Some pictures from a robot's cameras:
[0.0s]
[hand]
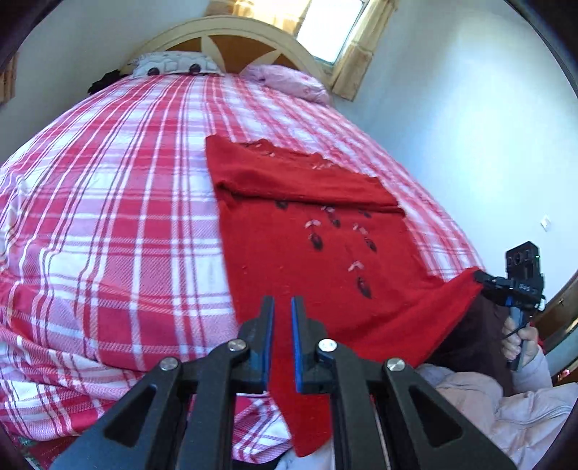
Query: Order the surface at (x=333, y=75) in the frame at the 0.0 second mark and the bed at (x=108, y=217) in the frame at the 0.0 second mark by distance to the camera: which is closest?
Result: bed at (x=108, y=217) in the frame at the 0.0 second mark
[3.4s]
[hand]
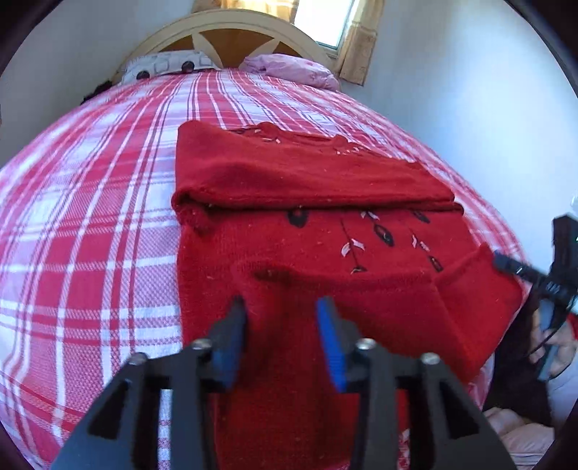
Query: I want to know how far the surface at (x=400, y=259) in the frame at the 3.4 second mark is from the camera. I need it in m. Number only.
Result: 0.177
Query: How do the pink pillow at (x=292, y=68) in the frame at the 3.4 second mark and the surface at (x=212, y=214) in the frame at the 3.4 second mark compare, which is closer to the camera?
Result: surface at (x=212, y=214) in the frame at the 3.4 second mark
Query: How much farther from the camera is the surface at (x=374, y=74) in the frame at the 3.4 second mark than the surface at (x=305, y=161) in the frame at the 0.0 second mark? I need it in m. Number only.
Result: 1.022
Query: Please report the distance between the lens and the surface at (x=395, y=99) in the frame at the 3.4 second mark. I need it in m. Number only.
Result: 1.667
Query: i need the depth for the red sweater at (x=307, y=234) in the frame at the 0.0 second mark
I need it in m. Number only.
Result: 0.291
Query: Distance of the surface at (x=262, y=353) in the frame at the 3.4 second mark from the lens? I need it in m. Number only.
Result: 0.099
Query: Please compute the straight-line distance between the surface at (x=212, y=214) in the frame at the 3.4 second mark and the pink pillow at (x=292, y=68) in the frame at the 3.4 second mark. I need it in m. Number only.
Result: 1.355
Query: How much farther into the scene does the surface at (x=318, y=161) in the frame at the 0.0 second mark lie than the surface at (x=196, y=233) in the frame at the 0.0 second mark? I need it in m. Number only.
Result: 0.253
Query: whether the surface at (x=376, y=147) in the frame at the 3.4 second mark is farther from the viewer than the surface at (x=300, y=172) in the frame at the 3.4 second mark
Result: yes
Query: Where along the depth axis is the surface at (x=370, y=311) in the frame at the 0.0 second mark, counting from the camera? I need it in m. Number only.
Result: 0.245
